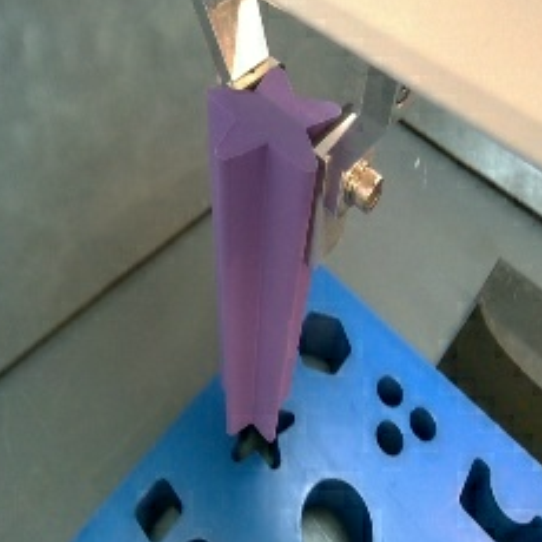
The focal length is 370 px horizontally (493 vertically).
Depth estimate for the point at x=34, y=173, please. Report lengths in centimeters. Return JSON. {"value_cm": 29.9}
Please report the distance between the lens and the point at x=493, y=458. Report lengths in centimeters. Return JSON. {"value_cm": 24.1}
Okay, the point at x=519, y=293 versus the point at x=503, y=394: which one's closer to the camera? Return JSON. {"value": "point at x=503, y=394"}
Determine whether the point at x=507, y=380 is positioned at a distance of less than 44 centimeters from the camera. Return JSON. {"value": true}
